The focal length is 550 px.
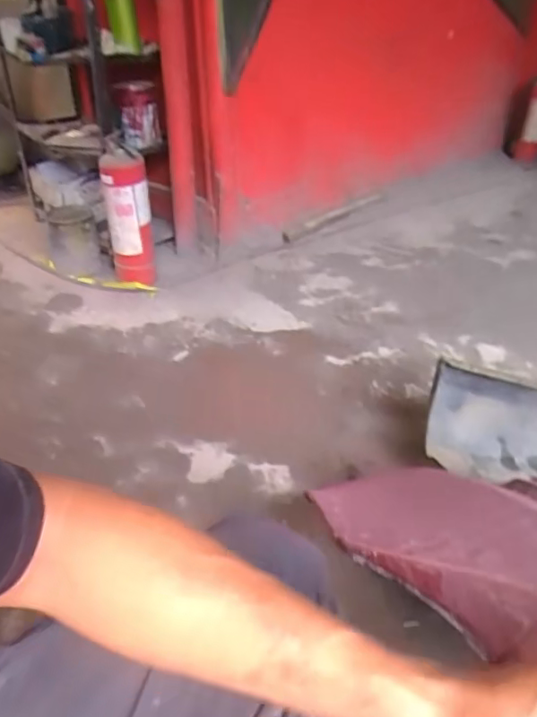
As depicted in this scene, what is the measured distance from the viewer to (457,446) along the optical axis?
1054mm

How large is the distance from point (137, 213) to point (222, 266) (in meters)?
0.360

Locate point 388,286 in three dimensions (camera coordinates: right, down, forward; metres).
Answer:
(0.372, -0.225, 1.730)

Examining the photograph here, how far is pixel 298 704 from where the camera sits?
305mm

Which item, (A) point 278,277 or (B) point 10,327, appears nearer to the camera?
(B) point 10,327

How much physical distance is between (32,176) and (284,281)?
1058mm

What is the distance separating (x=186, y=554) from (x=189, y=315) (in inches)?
53.91

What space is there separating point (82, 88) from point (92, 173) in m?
0.347

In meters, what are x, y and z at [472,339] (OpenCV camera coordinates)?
(0.549, -0.054, 1.524)

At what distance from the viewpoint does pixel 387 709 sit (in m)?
0.276

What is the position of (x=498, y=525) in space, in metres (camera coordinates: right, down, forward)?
(0.226, 0.163, 0.574)

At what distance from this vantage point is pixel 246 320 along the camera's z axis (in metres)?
1.622

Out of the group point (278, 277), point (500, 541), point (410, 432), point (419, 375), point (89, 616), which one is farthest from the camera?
point (278, 277)

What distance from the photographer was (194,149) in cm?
173.2

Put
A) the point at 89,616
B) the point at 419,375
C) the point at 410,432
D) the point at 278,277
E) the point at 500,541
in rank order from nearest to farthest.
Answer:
the point at 89,616
the point at 500,541
the point at 410,432
the point at 419,375
the point at 278,277

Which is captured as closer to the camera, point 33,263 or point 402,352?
point 402,352

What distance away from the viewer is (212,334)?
1.535 meters

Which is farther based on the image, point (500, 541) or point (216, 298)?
point (216, 298)

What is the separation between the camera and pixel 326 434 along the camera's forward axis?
4.140 feet

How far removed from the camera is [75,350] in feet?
4.909

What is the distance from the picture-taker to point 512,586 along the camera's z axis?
19.20 inches

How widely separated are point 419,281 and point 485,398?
31.08 inches

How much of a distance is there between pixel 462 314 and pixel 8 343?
128.6 centimetres
